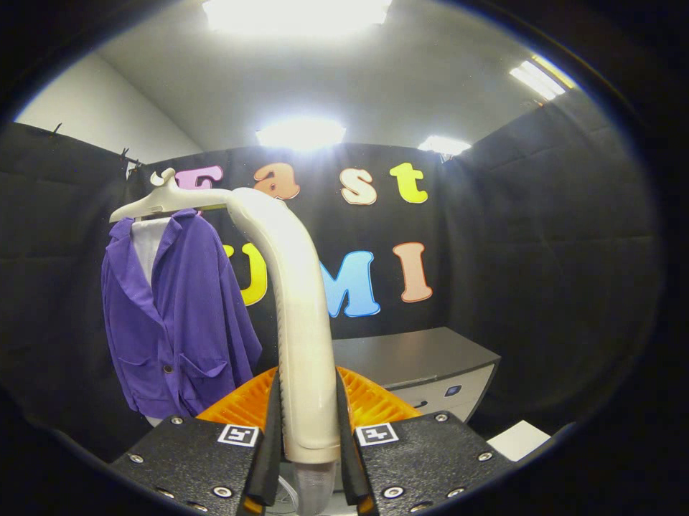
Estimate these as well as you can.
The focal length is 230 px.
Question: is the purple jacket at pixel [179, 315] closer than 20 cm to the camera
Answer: no

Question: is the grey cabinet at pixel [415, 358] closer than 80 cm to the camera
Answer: yes

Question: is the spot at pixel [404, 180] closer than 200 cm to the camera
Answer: yes

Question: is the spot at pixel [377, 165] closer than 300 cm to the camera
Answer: yes

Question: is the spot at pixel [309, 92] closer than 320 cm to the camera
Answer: yes

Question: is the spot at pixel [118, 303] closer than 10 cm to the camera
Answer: no

